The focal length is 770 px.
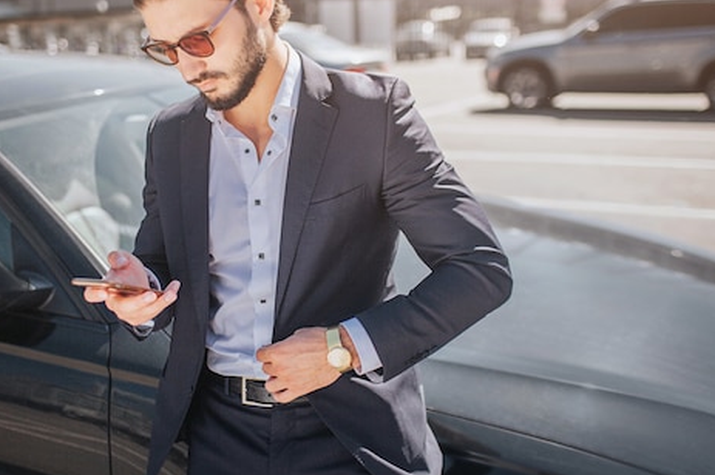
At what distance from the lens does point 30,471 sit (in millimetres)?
1718

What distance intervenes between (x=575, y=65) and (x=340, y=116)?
40.4ft

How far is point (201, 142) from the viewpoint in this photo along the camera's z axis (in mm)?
1352

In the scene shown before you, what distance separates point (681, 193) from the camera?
6.85 meters

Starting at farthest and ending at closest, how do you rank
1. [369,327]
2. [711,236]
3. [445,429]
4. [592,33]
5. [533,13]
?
1. [533,13]
2. [592,33]
3. [711,236]
4. [445,429]
5. [369,327]

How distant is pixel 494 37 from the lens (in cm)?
2579

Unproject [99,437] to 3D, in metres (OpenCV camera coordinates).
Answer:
(-0.56, 0.43, 1.63)

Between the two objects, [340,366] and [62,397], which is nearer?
[340,366]

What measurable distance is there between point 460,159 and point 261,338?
7.54m

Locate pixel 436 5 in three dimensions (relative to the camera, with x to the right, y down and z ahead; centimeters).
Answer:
(450, -1333, 4397)

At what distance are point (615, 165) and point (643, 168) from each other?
29 centimetres

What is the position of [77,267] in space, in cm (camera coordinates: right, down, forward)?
(-66, 7, 177)

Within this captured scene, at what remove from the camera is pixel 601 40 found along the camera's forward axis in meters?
12.6

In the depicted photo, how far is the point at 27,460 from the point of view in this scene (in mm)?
1716

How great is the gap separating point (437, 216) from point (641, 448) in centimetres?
64

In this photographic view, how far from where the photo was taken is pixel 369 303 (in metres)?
1.36

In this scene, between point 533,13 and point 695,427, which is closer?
point 695,427

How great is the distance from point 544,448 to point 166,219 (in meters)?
0.83

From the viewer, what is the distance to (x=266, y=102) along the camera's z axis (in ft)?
4.34

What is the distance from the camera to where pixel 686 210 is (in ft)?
20.6

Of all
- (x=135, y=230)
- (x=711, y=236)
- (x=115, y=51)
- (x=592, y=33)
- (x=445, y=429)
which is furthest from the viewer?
(x=115, y=51)

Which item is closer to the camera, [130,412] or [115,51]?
[130,412]

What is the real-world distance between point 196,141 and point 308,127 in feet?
0.73
